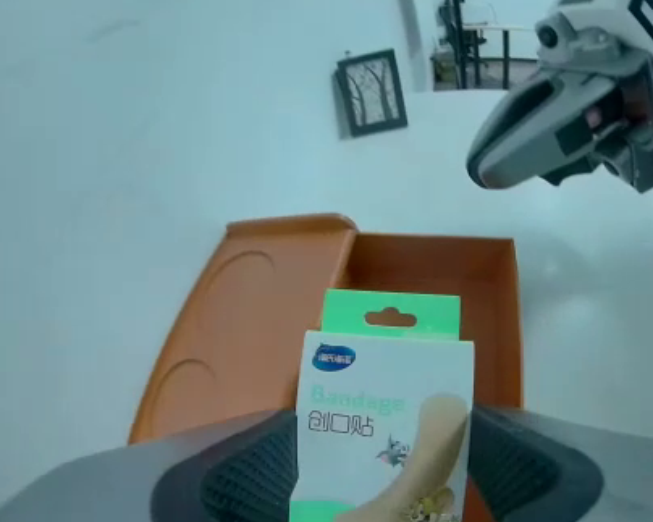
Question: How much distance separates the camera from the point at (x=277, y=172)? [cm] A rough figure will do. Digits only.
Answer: 36

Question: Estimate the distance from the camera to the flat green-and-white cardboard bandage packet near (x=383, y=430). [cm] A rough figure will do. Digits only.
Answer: 8

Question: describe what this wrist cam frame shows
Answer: A gripper holds a green and white packet in front of an open orange-brown box on a white surface, with another robot arm at the upper right.

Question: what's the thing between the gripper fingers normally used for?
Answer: Covering small cuts

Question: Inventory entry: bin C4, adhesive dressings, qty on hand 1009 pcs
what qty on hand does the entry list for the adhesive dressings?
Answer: The entry lists 1009 pcs on hand.

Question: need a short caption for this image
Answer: Gripper holding bandage packet by open box

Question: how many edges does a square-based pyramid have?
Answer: Eight edges

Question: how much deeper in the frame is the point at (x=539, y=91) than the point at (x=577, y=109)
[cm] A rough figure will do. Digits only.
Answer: 4

